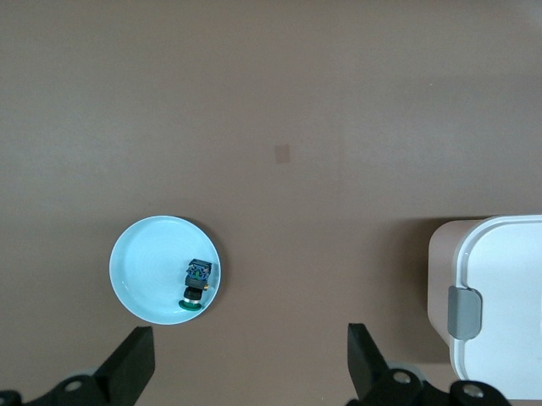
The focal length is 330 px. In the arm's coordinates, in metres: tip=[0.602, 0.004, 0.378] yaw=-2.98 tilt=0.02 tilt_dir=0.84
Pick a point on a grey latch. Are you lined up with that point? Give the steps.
Grey latch: at (463, 300)
Spot straight below the gripper: (271, 220)
Gap right in the image ≈ 0.237 m
Gap up in the image ≈ -0.079 m
Image right, in the arm's axes = (cos(yaw), sin(yaw)) = (cos(-2.98), sin(-2.98)) = (-0.987, -0.161)
Image up, in the arm's axes = (-sin(yaw), cos(yaw)) = (0.161, -0.987)
Move = gap right × image right + gap up × image up = 0.237 × (-0.987, -0.161) + (-0.079) × (0.161, -0.987) = (-0.247, 0.040) m
Target = tip + move = (0.602, 0.004) + (-0.247, 0.040) = (0.355, 0.044) m
Length of the move = √((-0.247)² + 0.040²) = 0.250 m
Lined up (within 0.02 m)? 0.250 ≥ 0.02, so no
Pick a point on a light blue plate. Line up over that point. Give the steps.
Light blue plate: at (153, 253)
Spot straight below the gripper: (271, 220)
Gap right in the image ≈ -0.200 m
Gap up in the image ≈ -0.052 m
Image right, in the arm's axes = (cos(yaw), sin(yaw)) = (cos(-2.98), sin(-2.98)) = (-0.987, -0.161)
Image up, in the arm's axes = (-sin(yaw), cos(yaw)) = (0.161, -0.987)
Move = gap right × image right + gap up × image up = -0.200 × (-0.987, -0.161) + (-0.052) × (0.161, -0.987) = (0.189, 0.084) m
Target = tip + move = (0.602, 0.004) + (0.189, 0.084) = (0.791, 0.088) m
Length of the move = √(0.189² + 0.084²) = 0.207 m
Lined up to begin with (within 0.02 m)? 0.207 ≥ 0.02, so no
